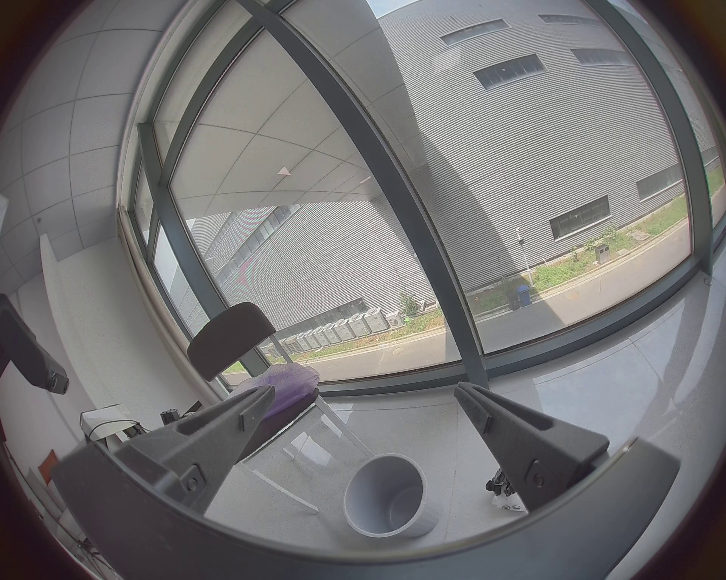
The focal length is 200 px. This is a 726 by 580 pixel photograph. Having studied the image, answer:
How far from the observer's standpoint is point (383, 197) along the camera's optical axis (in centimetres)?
64.3

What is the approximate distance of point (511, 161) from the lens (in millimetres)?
440

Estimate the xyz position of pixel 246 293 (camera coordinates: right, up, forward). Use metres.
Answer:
(-0.749, -0.018, 1.152)

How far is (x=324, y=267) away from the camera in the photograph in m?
0.856

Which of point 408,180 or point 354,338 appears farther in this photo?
point 354,338

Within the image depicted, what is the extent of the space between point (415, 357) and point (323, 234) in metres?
0.700

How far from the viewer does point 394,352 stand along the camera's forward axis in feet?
3.029

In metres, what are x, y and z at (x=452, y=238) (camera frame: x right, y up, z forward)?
(0.304, 0.178, 0.619)

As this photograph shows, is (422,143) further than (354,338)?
No

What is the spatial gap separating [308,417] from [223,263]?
112.9 cm

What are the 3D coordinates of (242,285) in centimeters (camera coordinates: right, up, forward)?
(-77.2, 3.3, 113.9)

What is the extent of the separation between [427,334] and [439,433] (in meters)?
0.408

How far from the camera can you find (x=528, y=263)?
54.9 centimetres

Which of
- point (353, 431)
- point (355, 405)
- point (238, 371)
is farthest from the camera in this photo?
point (238, 371)

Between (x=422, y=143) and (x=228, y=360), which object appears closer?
(x=422, y=143)

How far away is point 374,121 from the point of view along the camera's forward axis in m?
0.497

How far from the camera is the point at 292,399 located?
1.697ft

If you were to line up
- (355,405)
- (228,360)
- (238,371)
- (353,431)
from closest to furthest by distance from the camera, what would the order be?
(228,360) → (353,431) → (355,405) → (238,371)

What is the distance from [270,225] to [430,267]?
77.1 cm

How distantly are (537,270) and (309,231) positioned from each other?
0.903 meters

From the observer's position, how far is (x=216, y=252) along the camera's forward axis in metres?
1.115

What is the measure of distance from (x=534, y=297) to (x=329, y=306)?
876 mm

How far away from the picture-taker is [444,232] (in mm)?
621
